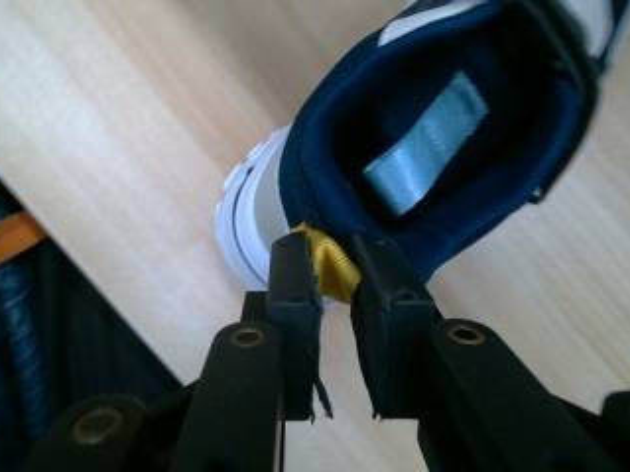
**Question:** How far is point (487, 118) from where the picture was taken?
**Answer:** 111 millimetres

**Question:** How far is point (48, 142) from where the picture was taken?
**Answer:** 196 millimetres

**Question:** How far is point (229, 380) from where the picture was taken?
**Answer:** 60 millimetres

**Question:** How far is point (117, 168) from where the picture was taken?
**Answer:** 200 millimetres

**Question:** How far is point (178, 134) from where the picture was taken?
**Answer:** 203 millimetres

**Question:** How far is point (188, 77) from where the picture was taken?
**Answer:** 202 millimetres

